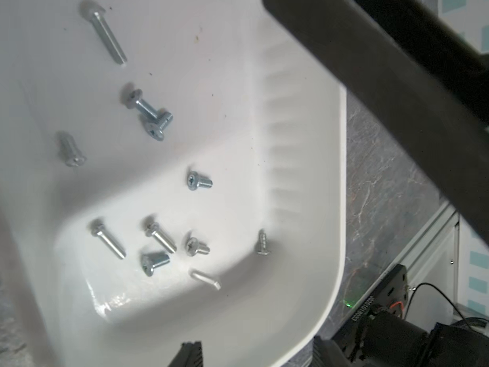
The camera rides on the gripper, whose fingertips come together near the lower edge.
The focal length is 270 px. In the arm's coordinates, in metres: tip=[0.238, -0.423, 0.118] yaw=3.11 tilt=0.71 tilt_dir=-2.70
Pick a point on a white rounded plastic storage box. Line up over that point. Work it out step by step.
White rounded plastic storage box: at (24, 77)
Spot straight below the gripper: (163, 272)
Error right in the image ≈ -0.057 m
Error up in the image ≈ 0.099 m
Image right, in the arm's axes = (cos(yaw), sin(yaw)) = (cos(3.11), sin(3.11)) = (-1.000, 0.032)
Image up, in the arm's axes = (-sin(yaw), cos(yaw)) = (-0.032, -1.000)
Move = error right × image right + error up × image up = -0.057 × (-1.000, 0.032) + 0.099 × (-0.032, -1.000) = (0.054, -0.101) m
Goal = tip + move = (0.238, -0.423) + (0.054, -0.101) = (0.292, -0.524) m
Distance to move = √(0.054² + (-0.101)²) = 0.115 m
Lined up before the move (within 0.02 m)? 0.115 ≥ 0.02, so no
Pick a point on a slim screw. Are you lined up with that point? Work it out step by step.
Slim screw: at (195, 181)
Spot straight below the gripper: (163, 272)
Error right in the image ≈ 0.022 m
Error up in the image ≈ 0.053 m
Image right, in the arm's axes = (cos(yaw), sin(yaw)) = (cos(3.11), sin(3.11)) = (-1.000, 0.032)
Image up, in the arm's axes = (-sin(yaw), cos(yaw)) = (-0.032, -1.000)
Move = error right × image right + error up × image up = 0.022 × (-1.000, 0.032) + 0.053 × (-0.032, -1.000) = (-0.024, -0.052) m
Goal = tip + move = (0.238, -0.423) + (-0.024, -0.052) = (0.214, -0.475) m
Distance to move = √((-0.024)² + (-0.052)²) = 0.057 m
Lined up (within 0.02 m)? 0.057 ≥ 0.02, so no
